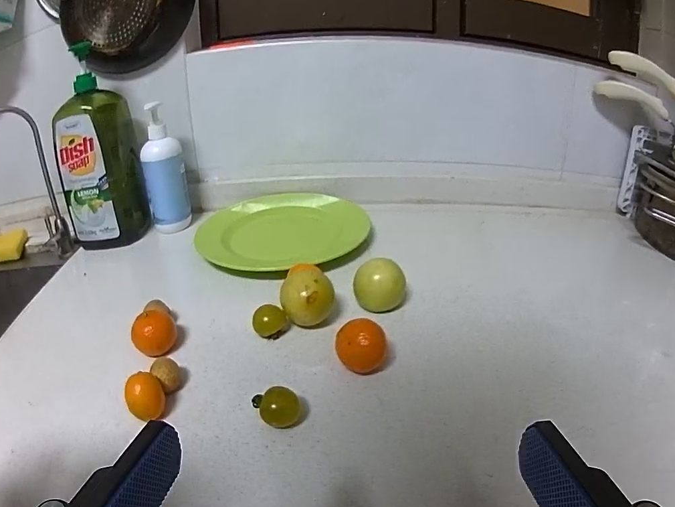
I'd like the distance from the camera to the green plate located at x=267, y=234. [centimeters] 52.2 centimeters.
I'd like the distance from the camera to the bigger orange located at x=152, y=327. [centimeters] 32.2 centimeters.
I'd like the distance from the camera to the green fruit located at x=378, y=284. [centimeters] 37.0 centimeters.
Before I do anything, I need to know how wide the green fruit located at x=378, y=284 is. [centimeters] 4.8 centimeters.
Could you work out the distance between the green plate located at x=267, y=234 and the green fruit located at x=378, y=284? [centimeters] 21.3 centimeters.
